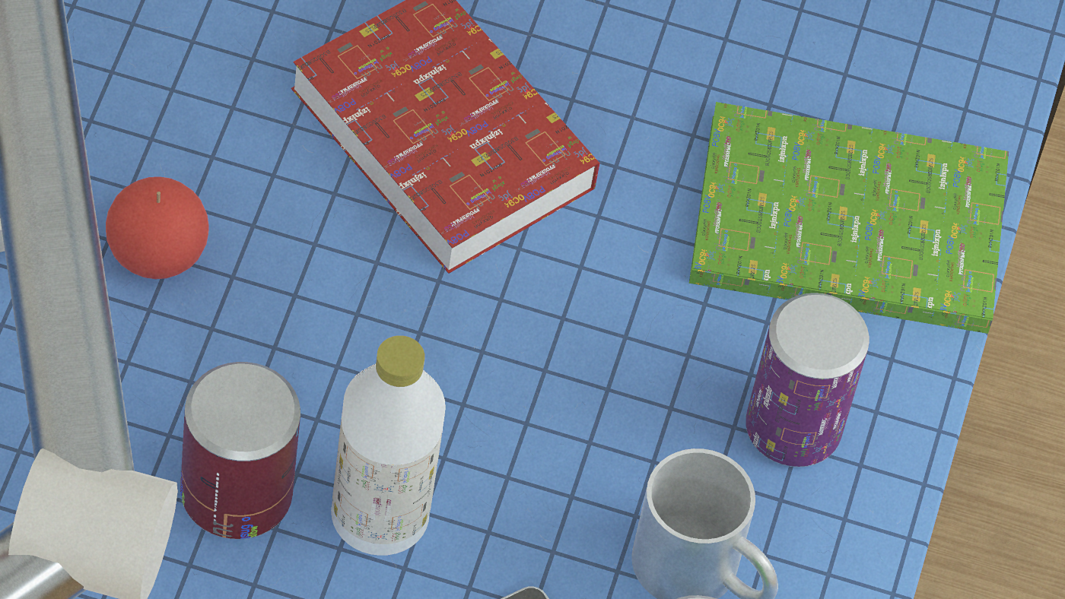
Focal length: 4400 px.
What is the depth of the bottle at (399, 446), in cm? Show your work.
True size: about 6.4 cm
Edge pixels: (339, 439), (438, 451)
Size in pixels = sqrt((438 - 339)^2 + (451 - 439)^2) = 100 px
Distance from the camera = focal length * true size / size in pixels = 4400 * 6.4 / 100 = 281.6 cm
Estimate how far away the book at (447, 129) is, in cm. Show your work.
True size: about 19.0 cm
Edge pixels: (359, 25), (530, 226)
Size in pixels = sqrt((530 - 359)^2 + (226 - 25)^2) = 264 px
Distance from the camera = focal length * true size / size in pixels = 4400 * 19.0 / 264 = 316.7 cm
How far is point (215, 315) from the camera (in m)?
2.983
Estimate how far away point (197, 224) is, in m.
2.959
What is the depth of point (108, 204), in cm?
302.3
